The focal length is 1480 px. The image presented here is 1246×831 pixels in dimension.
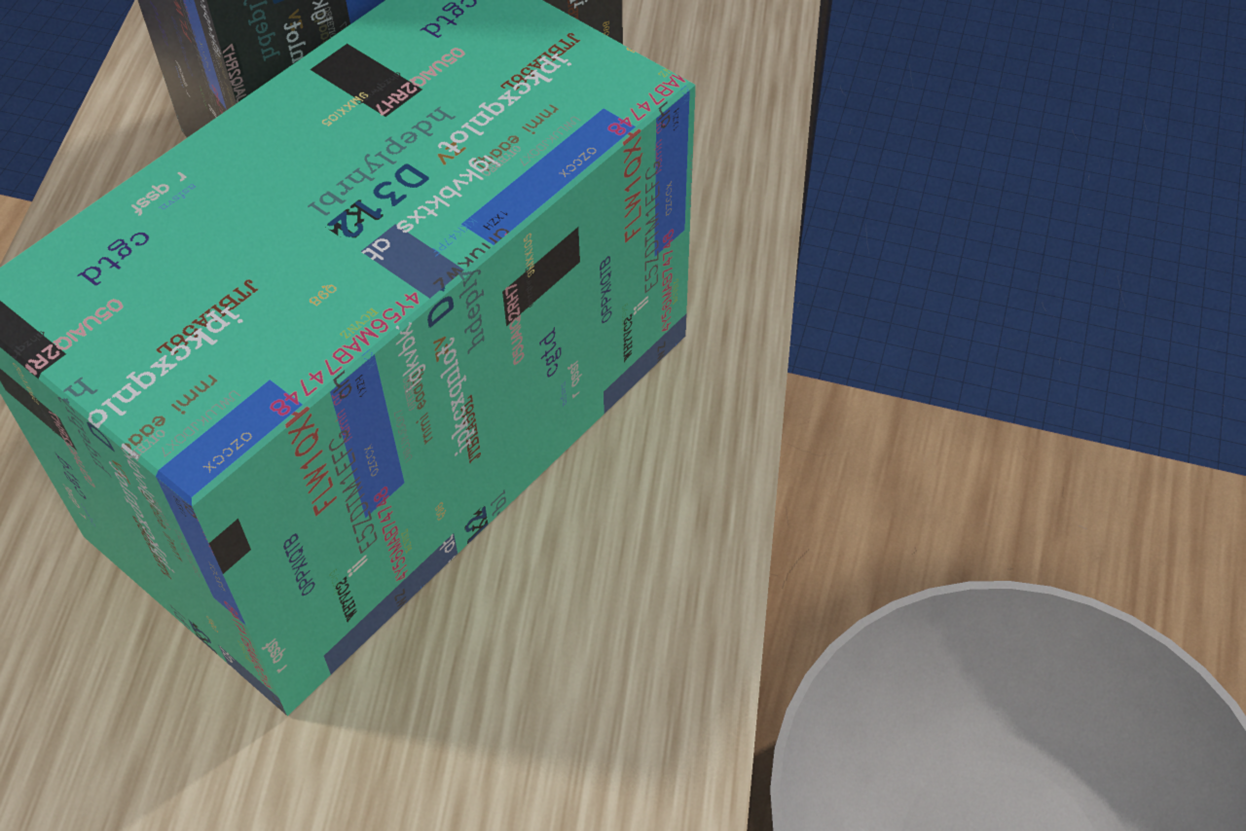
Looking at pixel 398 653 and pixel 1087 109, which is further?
pixel 1087 109

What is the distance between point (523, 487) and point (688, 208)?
0.07 meters

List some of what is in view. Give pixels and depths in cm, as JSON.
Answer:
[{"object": "box", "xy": [354, 319], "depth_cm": 24.2}]

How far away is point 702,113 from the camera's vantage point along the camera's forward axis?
38.1cm

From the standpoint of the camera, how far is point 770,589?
0.56m

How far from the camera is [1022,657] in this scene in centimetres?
51.5

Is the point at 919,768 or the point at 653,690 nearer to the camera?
the point at 653,690

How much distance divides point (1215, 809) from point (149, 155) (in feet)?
1.25

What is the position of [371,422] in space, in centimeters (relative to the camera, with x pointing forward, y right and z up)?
(25.0, -4.2, -0.1)

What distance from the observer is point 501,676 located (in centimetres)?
28.8

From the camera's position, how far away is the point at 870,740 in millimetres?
507

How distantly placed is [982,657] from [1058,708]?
32mm

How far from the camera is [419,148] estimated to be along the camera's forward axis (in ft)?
0.87

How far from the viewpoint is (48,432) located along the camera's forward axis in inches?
10.23

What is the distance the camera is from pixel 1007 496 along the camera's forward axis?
582 mm

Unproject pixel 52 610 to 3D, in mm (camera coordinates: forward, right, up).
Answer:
(297, -115, -39)

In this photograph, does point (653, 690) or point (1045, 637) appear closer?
point (653, 690)

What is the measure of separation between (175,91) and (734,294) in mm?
144
